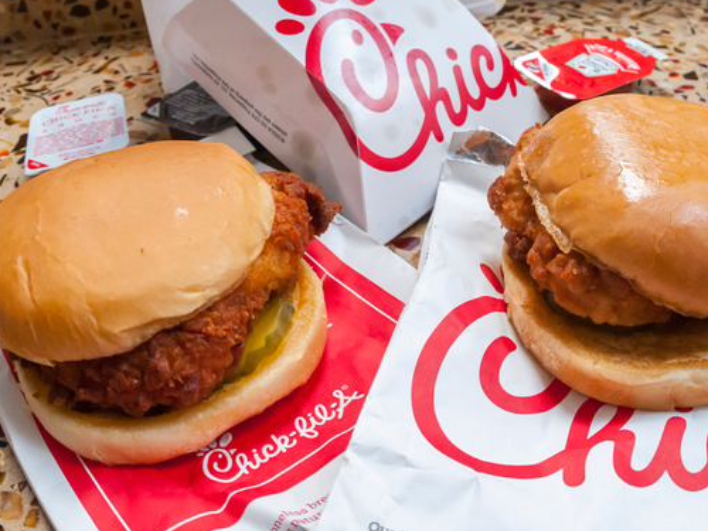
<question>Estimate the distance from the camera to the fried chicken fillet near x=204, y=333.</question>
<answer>0.260 meters</answer>
